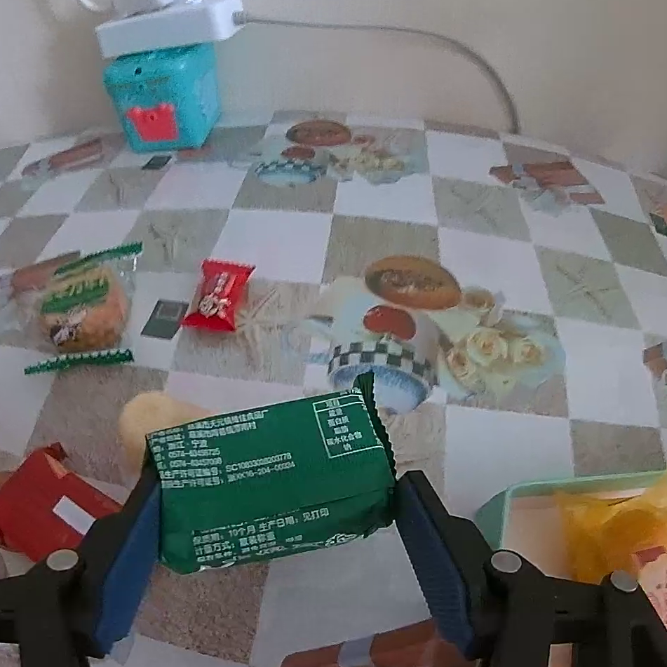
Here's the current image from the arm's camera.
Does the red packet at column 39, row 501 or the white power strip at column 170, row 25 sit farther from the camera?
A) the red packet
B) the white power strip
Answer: B)
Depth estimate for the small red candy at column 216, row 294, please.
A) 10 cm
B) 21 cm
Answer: B)
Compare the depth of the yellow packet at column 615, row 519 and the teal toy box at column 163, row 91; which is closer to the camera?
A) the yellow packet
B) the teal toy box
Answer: A)
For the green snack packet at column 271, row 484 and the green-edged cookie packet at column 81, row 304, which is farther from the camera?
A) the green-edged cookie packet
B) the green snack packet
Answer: A)
